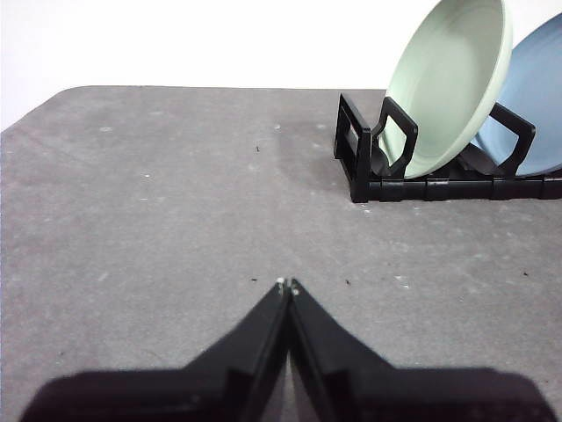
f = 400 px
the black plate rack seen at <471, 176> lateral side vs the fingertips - Right.
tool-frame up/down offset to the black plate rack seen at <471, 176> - 4.5 cm down.
